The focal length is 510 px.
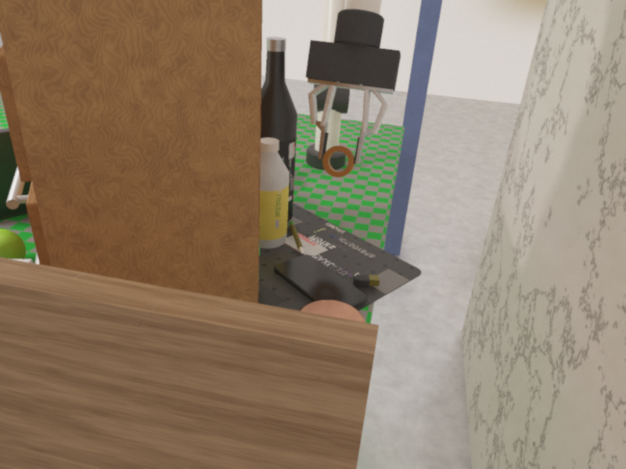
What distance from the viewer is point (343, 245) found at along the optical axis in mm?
841

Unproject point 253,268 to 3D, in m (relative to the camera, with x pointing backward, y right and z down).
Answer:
(-0.490, -0.057, 0.033)

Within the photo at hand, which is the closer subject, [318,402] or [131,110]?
[318,402]

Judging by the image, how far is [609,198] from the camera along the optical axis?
715 millimetres

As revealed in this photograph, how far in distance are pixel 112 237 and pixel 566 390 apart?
0.680 metres

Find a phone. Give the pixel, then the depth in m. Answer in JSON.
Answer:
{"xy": [318, 281], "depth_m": 0.729}

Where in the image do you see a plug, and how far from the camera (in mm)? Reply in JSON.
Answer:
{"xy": [366, 281], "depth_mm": 731}

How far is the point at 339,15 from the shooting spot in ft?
2.454

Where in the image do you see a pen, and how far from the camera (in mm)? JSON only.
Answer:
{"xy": [296, 237], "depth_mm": 839}

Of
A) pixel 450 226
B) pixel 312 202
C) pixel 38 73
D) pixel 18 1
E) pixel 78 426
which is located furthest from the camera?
pixel 450 226

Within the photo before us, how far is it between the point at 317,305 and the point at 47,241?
0.325m

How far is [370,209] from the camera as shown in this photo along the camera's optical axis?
977mm

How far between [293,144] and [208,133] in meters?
0.437

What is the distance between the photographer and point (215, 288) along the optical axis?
0.486m

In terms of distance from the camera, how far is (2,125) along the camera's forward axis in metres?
1.267

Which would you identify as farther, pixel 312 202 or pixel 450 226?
pixel 450 226

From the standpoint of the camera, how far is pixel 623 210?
2.189 feet

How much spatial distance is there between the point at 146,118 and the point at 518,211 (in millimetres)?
1048

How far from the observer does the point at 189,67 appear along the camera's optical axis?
1.259ft

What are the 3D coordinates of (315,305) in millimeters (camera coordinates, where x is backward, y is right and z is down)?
(-635, 3, 88)
